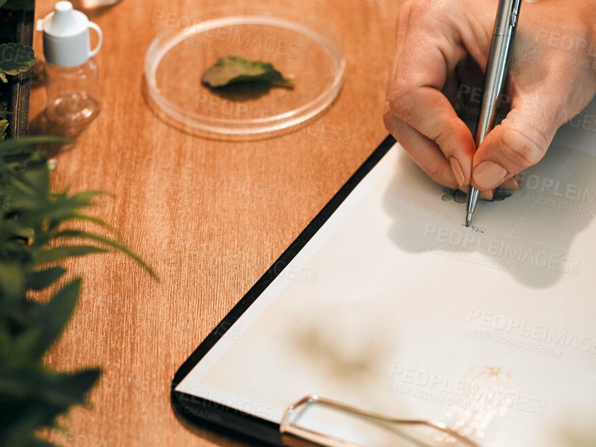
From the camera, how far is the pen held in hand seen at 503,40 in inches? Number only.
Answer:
21.6
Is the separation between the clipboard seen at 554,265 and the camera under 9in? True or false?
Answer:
false
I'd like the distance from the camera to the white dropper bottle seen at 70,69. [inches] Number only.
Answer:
23.0
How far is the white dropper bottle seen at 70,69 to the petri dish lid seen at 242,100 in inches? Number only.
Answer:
3.0
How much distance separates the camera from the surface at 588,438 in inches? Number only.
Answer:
18.6
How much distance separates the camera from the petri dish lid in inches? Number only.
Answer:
23.7
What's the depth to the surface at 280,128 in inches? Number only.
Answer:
23.2
